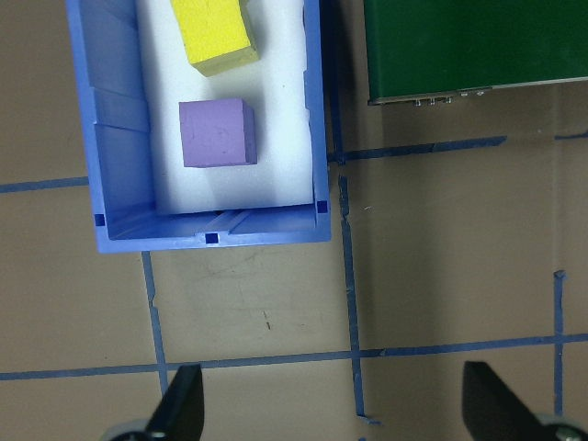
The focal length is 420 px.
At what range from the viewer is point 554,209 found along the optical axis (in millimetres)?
478

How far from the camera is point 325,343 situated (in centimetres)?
51.8

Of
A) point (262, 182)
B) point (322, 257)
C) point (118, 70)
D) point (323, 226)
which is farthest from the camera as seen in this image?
point (322, 257)

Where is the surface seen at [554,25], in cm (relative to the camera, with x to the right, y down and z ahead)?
(23.5, -17.9, 38.6)

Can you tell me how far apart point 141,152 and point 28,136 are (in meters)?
0.172

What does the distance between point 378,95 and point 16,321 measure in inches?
20.35

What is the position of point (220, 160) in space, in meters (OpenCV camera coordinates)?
(-0.072, -0.057, 0.397)

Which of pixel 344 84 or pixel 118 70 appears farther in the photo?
pixel 344 84

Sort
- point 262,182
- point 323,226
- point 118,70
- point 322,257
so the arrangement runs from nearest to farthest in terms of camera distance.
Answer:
point 323,226 < point 118,70 < point 262,182 < point 322,257

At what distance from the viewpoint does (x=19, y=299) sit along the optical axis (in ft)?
1.749

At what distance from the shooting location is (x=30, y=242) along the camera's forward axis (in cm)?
52.0

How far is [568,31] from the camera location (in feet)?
1.268

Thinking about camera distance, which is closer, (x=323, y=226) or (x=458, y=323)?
(x=323, y=226)

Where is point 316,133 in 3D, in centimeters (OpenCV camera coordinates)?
(1.5, -7.2, 35.1)

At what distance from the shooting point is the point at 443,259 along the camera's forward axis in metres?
0.494

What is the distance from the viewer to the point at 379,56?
398mm

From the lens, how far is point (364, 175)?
48.4 centimetres

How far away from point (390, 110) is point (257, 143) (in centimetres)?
15.2

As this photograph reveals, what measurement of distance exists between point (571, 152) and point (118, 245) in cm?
47.8

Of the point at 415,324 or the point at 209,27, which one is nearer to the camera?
the point at 209,27

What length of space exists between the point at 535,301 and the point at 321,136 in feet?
1.111

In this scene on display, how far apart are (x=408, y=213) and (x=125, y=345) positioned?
0.385 metres

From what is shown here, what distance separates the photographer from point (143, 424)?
0.549 meters
